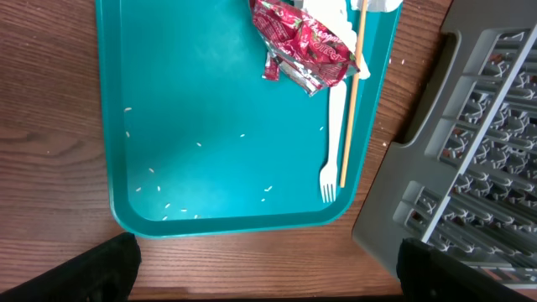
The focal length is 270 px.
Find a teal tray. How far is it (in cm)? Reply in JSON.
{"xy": [183, 51], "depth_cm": 26.4}
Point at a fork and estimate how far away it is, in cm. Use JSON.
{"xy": [329, 171], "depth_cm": 36.1}
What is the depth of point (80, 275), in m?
0.07
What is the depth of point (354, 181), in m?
0.37
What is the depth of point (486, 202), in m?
0.47
